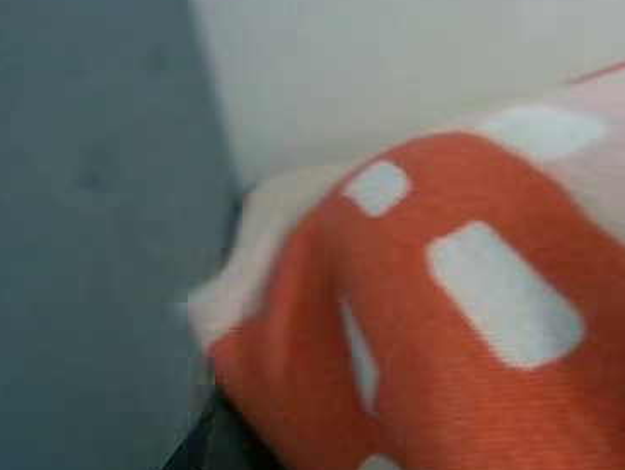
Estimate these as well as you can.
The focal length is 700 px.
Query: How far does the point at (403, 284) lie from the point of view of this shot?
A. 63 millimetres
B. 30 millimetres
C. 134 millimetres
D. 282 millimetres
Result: A.
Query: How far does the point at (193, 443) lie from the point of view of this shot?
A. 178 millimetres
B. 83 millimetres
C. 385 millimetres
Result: B.
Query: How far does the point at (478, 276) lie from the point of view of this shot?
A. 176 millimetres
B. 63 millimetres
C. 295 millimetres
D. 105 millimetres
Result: B.
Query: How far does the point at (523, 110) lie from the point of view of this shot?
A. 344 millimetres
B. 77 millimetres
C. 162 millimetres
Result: B.
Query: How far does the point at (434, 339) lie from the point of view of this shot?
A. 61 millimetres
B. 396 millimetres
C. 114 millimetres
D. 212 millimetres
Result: A.
